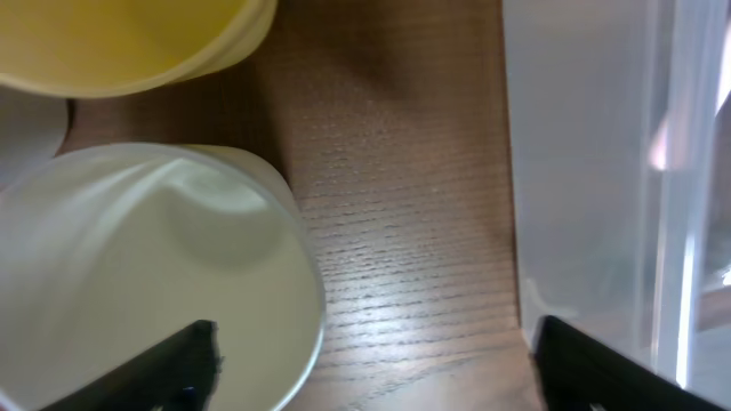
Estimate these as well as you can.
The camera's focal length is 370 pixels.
What's the difference between how far point (161, 307) is and how far point (545, 345) is from the camera? Tell me briefly.
Answer:
The distance from the camera to point (161, 307) exceeds that to point (545, 345) by 2.0 inches.
Please tell me the depth of point (516, 232) as seen from the camera. Tell me briefly.
Answer:
Relative to the camera, point (516, 232) sits at a depth of 7.3 inches.
Depth to point (496, 263), please. Tell me briefly.
Answer:
The z-distance from the camera to point (496, 263) is 7.5 inches.
Depth estimate for point (155, 262), please. Tell me briefly.
Answer:
From the lens, point (155, 262) is about 5.7 inches away.
I want to know how far point (137, 268) is from the camera. Tell me briefly.
Answer:
Point (137, 268) sits 5.2 inches from the camera.
Is point (56, 219) more distant from the camera than 6 inches?
Answer:
No
